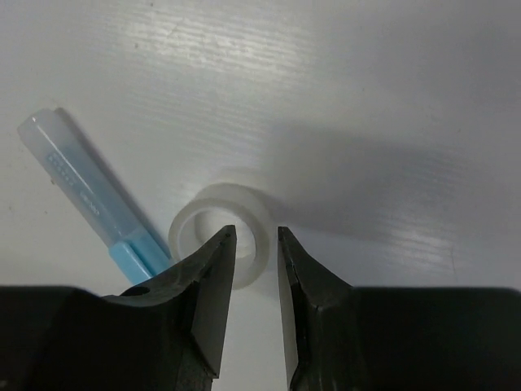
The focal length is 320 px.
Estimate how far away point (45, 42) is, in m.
0.144
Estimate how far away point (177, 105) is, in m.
0.144
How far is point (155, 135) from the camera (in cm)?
15.1
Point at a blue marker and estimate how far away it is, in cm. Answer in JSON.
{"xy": [44, 132], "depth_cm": 15.2}
